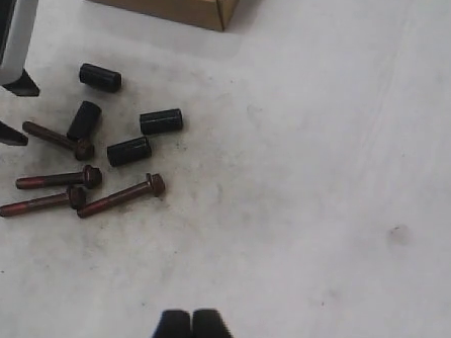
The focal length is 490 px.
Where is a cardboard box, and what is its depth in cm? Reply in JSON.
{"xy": [208, 9], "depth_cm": 41.4}
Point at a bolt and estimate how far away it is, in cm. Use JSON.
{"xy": [153, 186], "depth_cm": 38.8}
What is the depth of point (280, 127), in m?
0.399
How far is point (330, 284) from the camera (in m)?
0.352
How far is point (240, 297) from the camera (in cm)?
36.1
